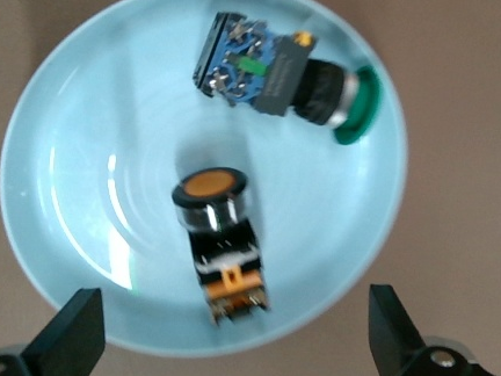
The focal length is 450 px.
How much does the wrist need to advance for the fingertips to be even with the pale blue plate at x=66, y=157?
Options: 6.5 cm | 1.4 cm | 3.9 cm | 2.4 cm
3.9 cm
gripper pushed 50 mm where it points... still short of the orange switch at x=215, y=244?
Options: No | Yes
No
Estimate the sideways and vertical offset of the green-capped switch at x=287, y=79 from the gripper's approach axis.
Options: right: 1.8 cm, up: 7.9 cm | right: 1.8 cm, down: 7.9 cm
right: 1.8 cm, up: 7.9 cm
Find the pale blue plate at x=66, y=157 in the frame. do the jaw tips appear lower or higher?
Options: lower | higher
lower
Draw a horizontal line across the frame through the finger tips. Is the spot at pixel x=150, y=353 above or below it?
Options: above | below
below
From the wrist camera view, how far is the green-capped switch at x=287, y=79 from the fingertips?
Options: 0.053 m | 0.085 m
0.085 m
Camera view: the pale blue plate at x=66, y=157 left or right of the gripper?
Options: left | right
left
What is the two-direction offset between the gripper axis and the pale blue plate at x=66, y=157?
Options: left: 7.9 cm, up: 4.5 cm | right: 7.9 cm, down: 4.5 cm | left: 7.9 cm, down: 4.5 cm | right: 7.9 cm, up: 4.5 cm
left: 7.9 cm, up: 4.5 cm
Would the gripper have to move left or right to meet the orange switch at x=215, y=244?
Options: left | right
left
